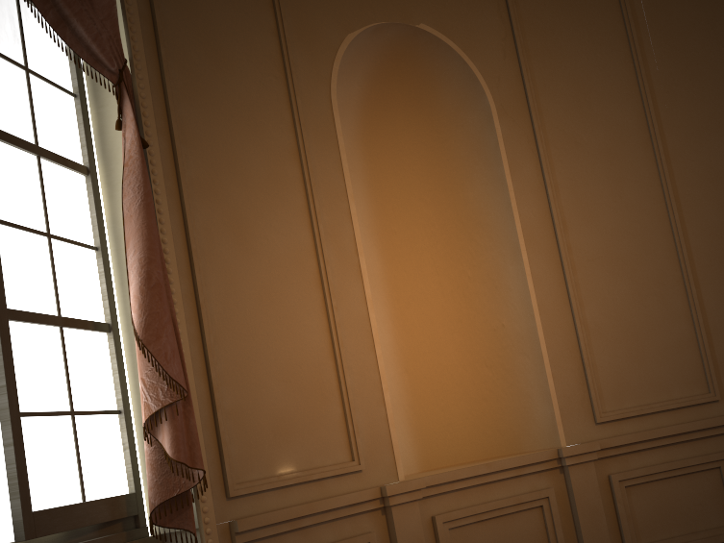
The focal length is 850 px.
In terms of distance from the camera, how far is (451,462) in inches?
173

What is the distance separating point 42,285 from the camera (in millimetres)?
2958

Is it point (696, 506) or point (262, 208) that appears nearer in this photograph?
point (262, 208)

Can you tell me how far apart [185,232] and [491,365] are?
1.88 metres

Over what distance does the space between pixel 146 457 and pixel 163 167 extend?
1.11 metres

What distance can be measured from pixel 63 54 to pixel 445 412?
247 centimetres

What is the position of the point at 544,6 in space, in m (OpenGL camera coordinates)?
(1.01, 1.45, -4.75)

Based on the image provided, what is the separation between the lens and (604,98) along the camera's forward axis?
4.67 m

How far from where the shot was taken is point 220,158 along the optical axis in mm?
3604

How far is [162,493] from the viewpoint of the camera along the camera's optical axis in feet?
9.80

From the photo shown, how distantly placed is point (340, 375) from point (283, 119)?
3.86ft

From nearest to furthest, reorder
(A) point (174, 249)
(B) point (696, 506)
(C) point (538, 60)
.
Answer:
(A) point (174, 249)
(B) point (696, 506)
(C) point (538, 60)

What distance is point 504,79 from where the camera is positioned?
4.58 m

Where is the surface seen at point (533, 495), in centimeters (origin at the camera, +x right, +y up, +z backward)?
(82, -107, -400)

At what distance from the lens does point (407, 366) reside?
14.6 feet

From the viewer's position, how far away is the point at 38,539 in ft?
8.95

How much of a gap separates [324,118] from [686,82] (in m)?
2.11

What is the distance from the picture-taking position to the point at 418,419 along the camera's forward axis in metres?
4.40

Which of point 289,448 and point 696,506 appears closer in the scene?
point 289,448

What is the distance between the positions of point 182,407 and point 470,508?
1.52 metres

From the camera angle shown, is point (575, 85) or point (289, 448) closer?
point (289, 448)

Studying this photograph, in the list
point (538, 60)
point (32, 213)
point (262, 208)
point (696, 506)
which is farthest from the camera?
point (538, 60)

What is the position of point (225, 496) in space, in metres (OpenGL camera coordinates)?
(-0.51, -0.84, -3.15)
